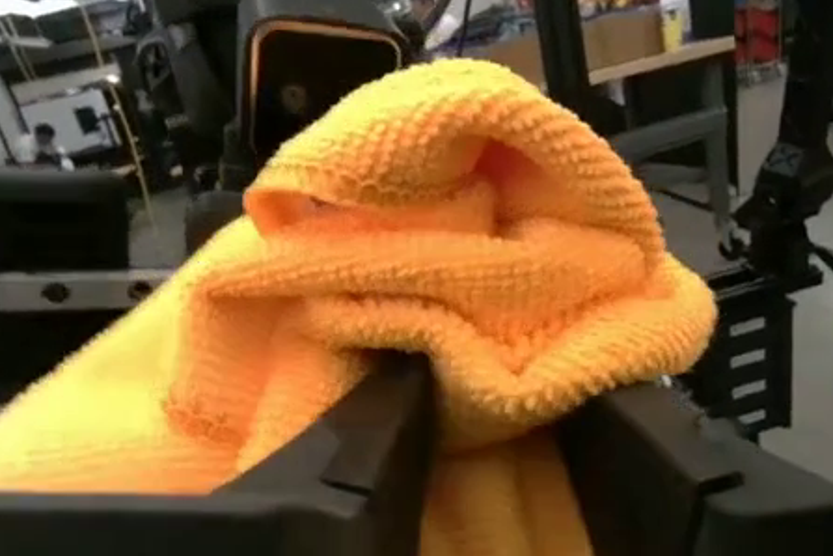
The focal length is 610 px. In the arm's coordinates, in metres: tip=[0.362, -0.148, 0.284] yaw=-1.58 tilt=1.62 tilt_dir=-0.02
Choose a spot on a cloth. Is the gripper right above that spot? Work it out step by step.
Cloth: pixel (446, 234)
Where the gripper would land: (497, 380)
Error right in the image ≈ -0.003 m
Error up in the image ≈ -0.008 m, ignoring height (the point only appears above the landing spot because of the viewpoint)
Image right, in the arm's axes = (cos(yaw), sin(yaw)) = (cos(-1.58), sin(-1.58)) = (-0.009, -1.000)
Image up, in the arm's axes = (-sin(yaw), cos(yaw)) = (1.000, -0.009)
Move = error right × image right + error up × image up = -0.003 × (-0.009, -1.000) + (-0.008) × (1.000, -0.009) = (-0.008, 0.003) m
New position = tip + move = (0.362, -0.148) + (-0.008, 0.003) = (0.354, -0.145) m
Length of the move = √((-0.008)² + 0.003²) = 0.009 m
Lined up (within 0.02 m)? 0.009 < 0.02, so yes
